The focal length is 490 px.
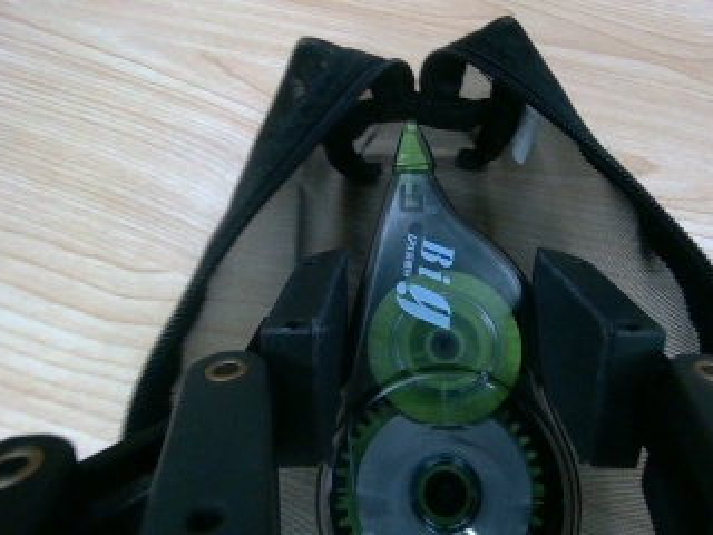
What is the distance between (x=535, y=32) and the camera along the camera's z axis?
20.4cm

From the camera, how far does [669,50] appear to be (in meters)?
0.194

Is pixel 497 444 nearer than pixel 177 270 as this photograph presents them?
Yes

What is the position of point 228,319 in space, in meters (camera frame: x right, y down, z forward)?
(-0.043, 0.018, 0.167)

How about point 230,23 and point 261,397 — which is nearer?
point 261,397

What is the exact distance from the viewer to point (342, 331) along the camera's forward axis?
90 millimetres

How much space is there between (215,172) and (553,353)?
147mm

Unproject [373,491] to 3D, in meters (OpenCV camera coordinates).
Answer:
(0.003, 0.037, 0.080)

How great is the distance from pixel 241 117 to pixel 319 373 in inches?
5.99

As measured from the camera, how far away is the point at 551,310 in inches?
3.46

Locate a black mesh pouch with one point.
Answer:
(255, 239)

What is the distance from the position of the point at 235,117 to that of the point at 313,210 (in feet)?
0.182

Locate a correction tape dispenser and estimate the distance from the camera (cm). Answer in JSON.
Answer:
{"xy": [437, 324], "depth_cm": 8.2}

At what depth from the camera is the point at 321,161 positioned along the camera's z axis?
18.6 cm

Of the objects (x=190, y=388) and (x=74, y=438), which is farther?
(x=74, y=438)

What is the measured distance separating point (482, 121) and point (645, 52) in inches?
3.92

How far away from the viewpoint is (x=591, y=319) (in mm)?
73

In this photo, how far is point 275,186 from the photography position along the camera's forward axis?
0.338ft

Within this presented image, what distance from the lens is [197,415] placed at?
61 millimetres
